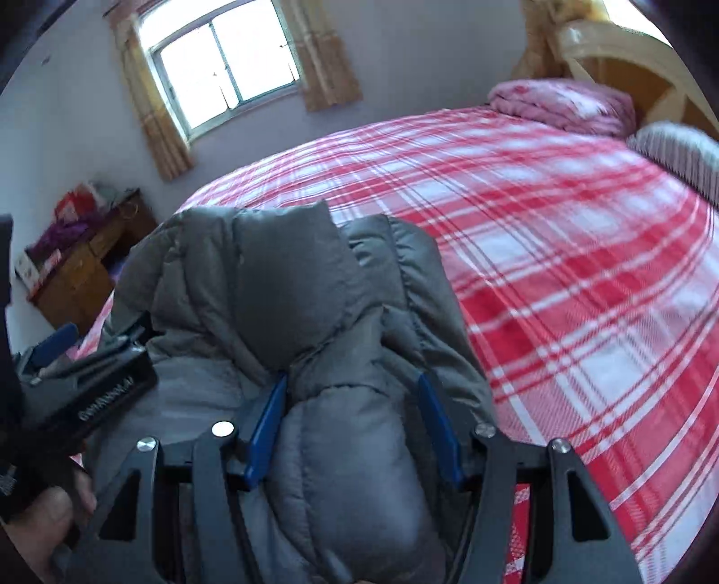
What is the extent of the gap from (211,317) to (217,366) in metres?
0.024

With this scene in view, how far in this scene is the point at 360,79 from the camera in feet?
4.662

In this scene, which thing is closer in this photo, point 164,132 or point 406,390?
point 406,390

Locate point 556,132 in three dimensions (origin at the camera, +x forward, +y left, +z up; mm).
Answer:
(509, -601, 508)

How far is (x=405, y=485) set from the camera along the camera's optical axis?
0.080 metres

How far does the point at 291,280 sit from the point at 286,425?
0.058 meters

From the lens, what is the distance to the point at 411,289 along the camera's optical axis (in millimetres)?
120

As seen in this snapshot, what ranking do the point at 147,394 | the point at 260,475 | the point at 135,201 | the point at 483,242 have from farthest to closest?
the point at 135,201 > the point at 483,242 > the point at 147,394 > the point at 260,475

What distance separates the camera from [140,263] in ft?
0.438

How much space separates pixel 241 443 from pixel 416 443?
0.208 feet

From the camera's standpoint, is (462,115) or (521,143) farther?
(462,115)

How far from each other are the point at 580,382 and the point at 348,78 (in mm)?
2005

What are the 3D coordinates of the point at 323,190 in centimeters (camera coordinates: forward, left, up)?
(48.4, 5.0, 21.8)

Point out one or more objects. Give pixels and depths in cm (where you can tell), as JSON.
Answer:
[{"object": "jacket", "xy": [287, 287], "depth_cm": 11.2}, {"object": "striped pillow", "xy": [678, 148]}, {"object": "wooden headboard", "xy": [629, 67]}]

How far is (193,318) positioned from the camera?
124mm

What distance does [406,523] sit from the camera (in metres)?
0.069

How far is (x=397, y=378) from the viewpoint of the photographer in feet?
0.349

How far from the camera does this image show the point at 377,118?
1.634m
